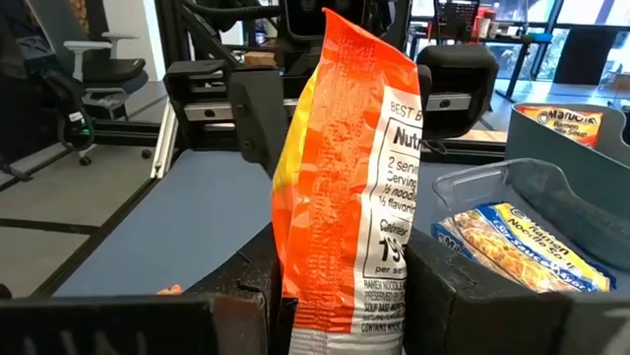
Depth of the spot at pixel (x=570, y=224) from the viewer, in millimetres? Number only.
394

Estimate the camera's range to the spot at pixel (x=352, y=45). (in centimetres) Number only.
8

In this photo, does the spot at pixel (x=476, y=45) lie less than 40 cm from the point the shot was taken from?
yes

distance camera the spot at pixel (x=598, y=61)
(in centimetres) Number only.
390

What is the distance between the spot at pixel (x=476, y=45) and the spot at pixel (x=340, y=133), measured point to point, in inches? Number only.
6

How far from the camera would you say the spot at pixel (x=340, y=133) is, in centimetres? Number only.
7

